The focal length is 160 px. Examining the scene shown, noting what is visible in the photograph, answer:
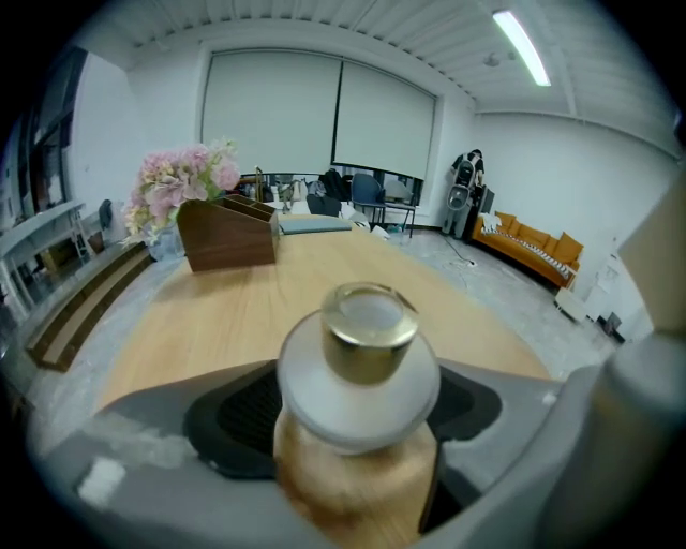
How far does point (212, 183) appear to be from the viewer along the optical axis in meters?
0.16

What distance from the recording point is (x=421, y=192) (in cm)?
245.3

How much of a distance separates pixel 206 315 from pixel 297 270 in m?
0.14

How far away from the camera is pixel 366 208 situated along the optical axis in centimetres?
208.8

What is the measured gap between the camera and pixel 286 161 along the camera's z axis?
5.438 feet

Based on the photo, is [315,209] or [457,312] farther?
[315,209]

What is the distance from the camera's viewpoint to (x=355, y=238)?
421 millimetres

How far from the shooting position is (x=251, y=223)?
0.21 m

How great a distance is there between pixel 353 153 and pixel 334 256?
7.313ft

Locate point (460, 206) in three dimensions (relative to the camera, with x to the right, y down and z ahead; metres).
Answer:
(1.718, -1.073, 2.036)

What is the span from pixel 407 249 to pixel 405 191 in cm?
99.0

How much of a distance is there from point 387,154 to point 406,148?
14.18 inches

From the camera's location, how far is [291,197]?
5.675 ft

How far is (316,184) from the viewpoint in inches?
72.08

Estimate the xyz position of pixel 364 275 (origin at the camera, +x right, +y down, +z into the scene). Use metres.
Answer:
(0.029, -0.004, 0.255)

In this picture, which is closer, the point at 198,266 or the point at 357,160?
the point at 198,266

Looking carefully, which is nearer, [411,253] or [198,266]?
[198,266]

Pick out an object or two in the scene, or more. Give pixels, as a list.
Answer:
- container (362,385)
